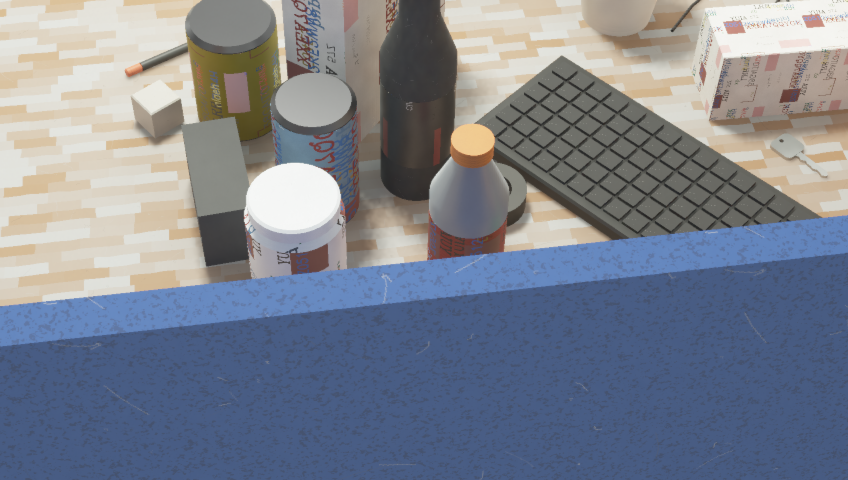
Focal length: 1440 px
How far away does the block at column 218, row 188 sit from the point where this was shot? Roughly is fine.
112cm
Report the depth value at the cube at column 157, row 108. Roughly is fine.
121cm
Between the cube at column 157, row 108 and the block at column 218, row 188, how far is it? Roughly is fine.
14cm
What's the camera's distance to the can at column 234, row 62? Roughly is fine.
116cm
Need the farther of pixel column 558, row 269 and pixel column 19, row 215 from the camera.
Pixel column 19, row 215
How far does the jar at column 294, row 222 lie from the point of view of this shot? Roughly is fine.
102cm
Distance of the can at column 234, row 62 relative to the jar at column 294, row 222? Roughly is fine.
20cm
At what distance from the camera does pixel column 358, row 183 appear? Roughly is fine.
116cm
